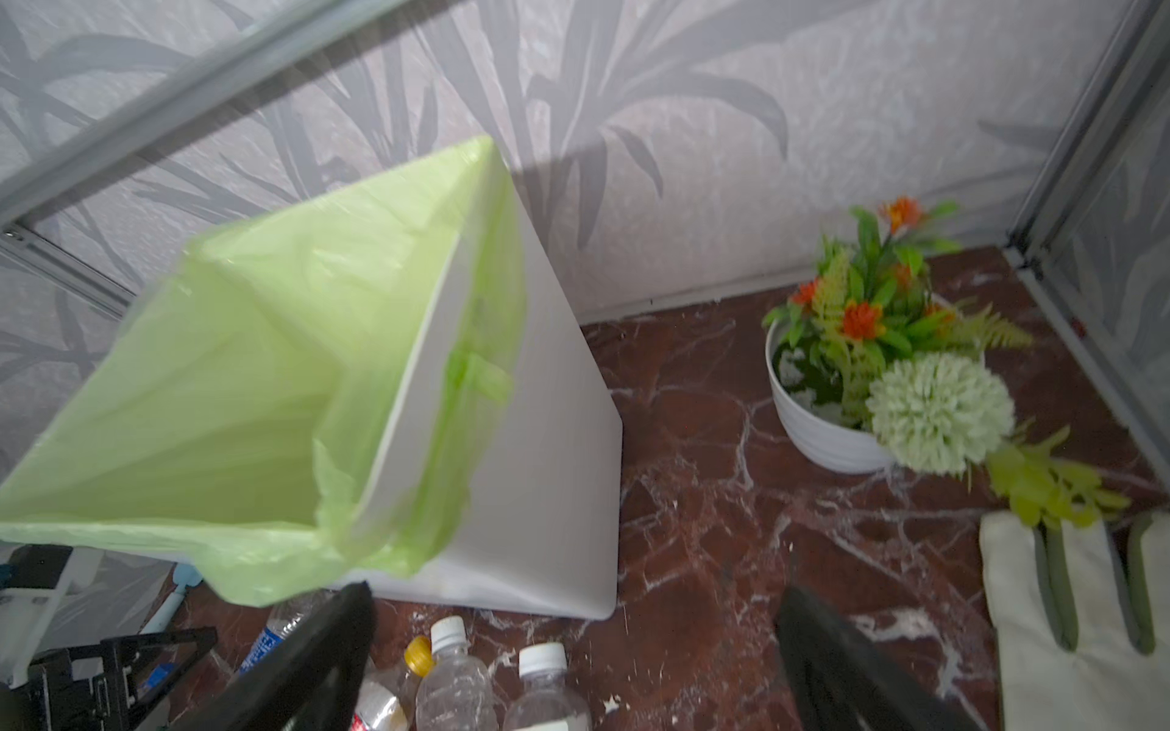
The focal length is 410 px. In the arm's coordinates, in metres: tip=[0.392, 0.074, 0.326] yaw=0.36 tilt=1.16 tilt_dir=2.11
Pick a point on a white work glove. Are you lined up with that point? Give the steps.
White work glove: at (1058, 681)
Where the gripper would land if it went straight down: (712, 679)
Error right in the picture ≈ 0.208 m
Error up in the picture ≈ -0.006 m
Picture right, in the arm's axes = (cos(yaw), sin(yaw)) = (cos(0.36), sin(0.36)) = (0.936, 0.352)
Picture up, in the arm's axes = (-sin(yaw), cos(yaw)) = (-0.352, 0.936)
Move = error right × picture right + error up × picture up = 0.208 × (0.936, 0.352) + (-0.006) × (-0.352, 0.936) = (0.197, 0.068) m
Target = tip + move = (0.392, 0.074) + (0.197, 0.068) = (0.589, 0.142) m
Length of the move = √(0.197² + 0.068²) = 0.208 m
Lined up (within 0.02 m)? 0.208 ≥ 0.02, so no
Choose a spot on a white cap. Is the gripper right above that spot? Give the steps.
White cap: at (542, 658)
Where the gripper would land if it went straight down: (712, 679)
Error right in the picture ≈ -0.129 m
Error up in the picture ≈ 0.014 m
Picture right, in the arm's axes = (cos(yaw), sin(yaw)) = (cos(0.36), sin(0.36)) = (0.936, 0.352)
Picture up, in the arm's axes = (-sin(yaw), cos(yaw)) = (-0.352, 0.936)
Move = error right × picture right + error up × picture up = -0.129 × (0.936, 0.352) + 0.014 × (-0.352, 0.936) = (-0.126, -0.032) m
Target = tip + move = (0.392, 0.074) + (-0.126, -0.032) = (0.266, 0.042) m
Length of the move = √((-0.126)² + (-0.032)²) = 0.130 m
Lined up (within 0.02 m)? 0.130 ≥ 0.02, so no
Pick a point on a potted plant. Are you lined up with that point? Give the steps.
Potted plant: at (887, 391)
Where the gripper would land if it went straight down: (712, 679)
Error right in the picture ≈ 0.142 m
Error up in the picture ≈ 0.119 m
Picture right, in the arm's axes = (cos(yaw), sin(yaw)) = (cos(0.36), sin(0.36)) = (0.936, 0.352)
Picture up, in the arm's axes = (-sin(yaw), cos(yaw)) = (-0.352, 0.936)
Move = error right × picture right + error up × picture up = 0.142 × (0.936, 0.352) + 0.119 × (-0.352, 0.936) = (0.091, 0.161) m
Target = tip + move = (0.392, 0.074) + (0.091, 0.161) = (0.483, 0.235) m
Length of the move = √(0.091² + 0.161²) = 0.185 m
Lined up (within 0.02 m)? 0.185 ≥ 0.02, so no
